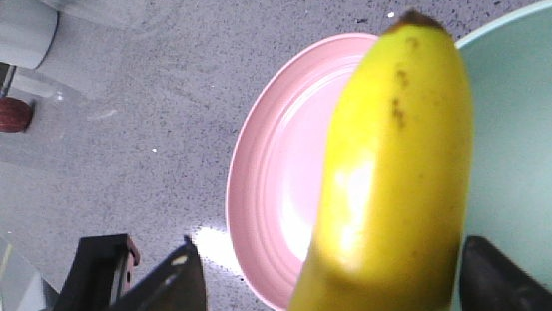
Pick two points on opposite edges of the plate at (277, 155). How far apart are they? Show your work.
Physical span ≈ 18.6 cm
Opposite edges: (245, 277), (322, 40)
Span in the image = √((322 - 245)² + (277 - 40)²) = 249 px
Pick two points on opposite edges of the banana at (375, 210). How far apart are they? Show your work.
Physical span ≈ 3.2 cm
Opposite edges: (321, 196), (459, 234)
Span in the image = √((459 - 321)² + (234 - 196)²) = 143 px
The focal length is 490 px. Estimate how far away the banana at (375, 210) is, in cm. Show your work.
Distance = focal length · physical span / span in the image = 490 · 3.2 / 143 = 11.0 cm
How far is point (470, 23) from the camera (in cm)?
32.1
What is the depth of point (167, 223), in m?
0.513
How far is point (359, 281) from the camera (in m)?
0.103
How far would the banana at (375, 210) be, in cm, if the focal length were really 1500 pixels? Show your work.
Distance = focal length · physical span / span in the image = 1500 · 3.2 / 143 = 33.6 cm
